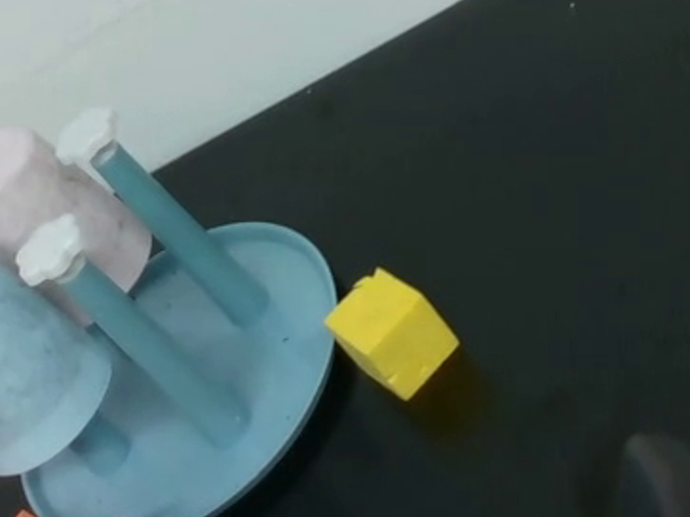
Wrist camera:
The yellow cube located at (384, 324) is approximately 4.0 centimeters in width.
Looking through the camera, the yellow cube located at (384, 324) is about 39.5 centimeters away.
